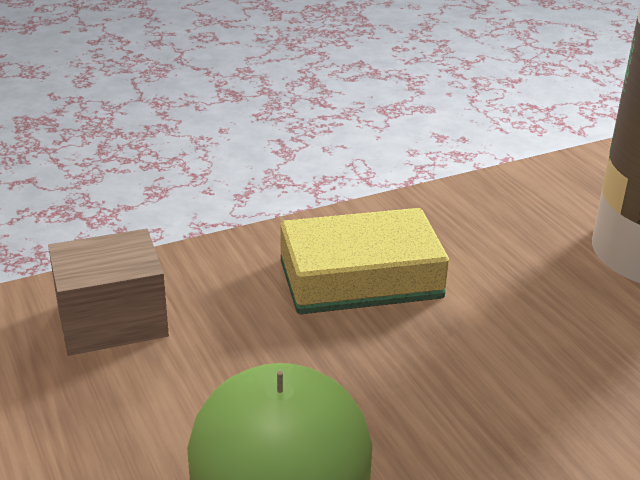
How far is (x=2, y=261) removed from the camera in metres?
1.96

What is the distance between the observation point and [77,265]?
0.55 metres

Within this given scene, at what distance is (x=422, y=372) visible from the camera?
1.799 ft

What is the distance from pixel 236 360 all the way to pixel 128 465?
0.09 metres

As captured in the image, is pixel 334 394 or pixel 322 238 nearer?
pixel 334 394

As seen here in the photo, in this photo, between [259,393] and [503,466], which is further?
[503,466]

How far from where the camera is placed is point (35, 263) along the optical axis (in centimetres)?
195.8

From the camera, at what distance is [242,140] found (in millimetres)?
2402

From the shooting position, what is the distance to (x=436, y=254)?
1.938 ft

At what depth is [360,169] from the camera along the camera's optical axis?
7.530 ft

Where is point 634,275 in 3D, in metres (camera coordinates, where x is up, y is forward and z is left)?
(-0.022, 0.622, -0.197)

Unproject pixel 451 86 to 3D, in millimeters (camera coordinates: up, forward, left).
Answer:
(414, 2683, -355)

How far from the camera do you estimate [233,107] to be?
2.55 meters

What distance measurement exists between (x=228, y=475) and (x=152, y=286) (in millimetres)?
166

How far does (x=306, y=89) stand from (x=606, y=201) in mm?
2068

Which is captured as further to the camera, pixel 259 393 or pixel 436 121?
pixel 436 121
